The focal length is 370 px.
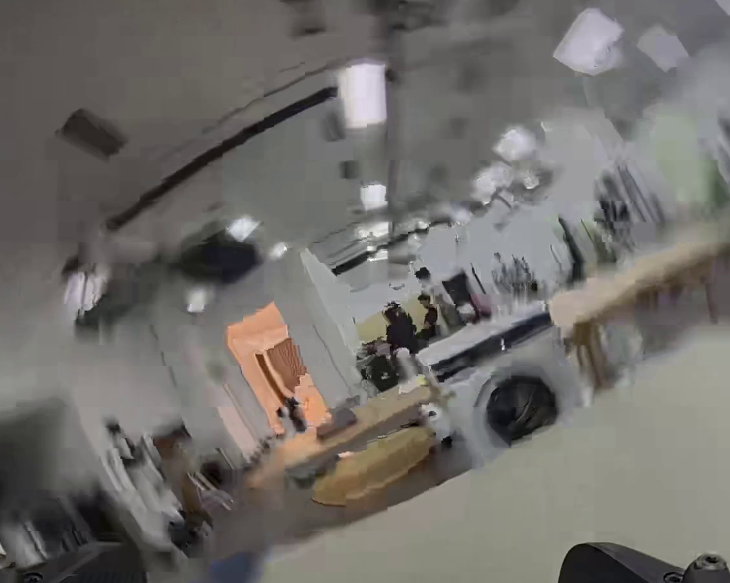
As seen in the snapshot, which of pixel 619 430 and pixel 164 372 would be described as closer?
pixel 619 430

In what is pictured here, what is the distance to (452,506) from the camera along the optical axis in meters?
0.83

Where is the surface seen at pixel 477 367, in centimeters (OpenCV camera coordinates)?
(46.0, 29.6, 142.4)

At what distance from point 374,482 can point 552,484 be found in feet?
3.54

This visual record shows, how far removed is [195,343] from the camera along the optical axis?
236.81 inches

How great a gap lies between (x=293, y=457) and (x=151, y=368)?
212.64 inches

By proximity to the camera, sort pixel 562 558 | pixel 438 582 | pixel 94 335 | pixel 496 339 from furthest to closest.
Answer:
pixel 94 335 → pixel 496 339 → pixel 438 582 → pixel 562 558

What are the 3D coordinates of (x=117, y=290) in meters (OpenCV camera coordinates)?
(-3.880, -0.179, 4.982)

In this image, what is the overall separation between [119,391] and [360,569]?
5.50 m

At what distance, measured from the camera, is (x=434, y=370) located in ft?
4.74

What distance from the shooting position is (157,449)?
4254 millimetres

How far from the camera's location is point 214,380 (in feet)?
19.52

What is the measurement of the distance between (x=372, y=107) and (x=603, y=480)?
14.189 feet

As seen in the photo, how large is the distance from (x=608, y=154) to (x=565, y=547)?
24.234 feet

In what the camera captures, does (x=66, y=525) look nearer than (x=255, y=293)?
Yes

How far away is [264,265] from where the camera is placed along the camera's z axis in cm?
661.5

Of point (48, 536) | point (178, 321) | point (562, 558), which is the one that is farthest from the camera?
point (178, 321)

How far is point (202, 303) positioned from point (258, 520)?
4.65 meters

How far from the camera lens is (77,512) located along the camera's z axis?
3.00 meters

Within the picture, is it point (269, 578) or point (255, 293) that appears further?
point (255, 293)

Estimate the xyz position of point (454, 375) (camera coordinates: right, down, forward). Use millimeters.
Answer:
(367, 333, 1429)

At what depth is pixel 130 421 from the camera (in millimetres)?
4477

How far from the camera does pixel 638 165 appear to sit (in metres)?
5.49
